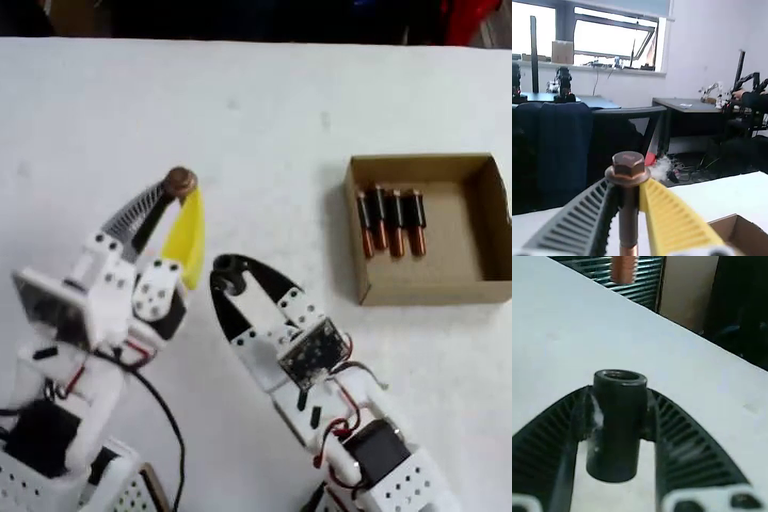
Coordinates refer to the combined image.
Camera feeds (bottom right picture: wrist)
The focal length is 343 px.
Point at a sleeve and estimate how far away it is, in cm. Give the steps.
Position in the image: (617, 429)
Edge pixels: (615, 482), (621, 369)
Span in the image = sqrt((621 - 615)^2 + (482 - 369)^2) = 113 px
True span ≈ 4.1 cm
Distance from the camera = focal length * true span / span in the image = 343 * 4.1 / 113 = 12.4 cm
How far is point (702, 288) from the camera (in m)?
1.40
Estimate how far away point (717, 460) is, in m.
0.09
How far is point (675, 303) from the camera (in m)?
1.27
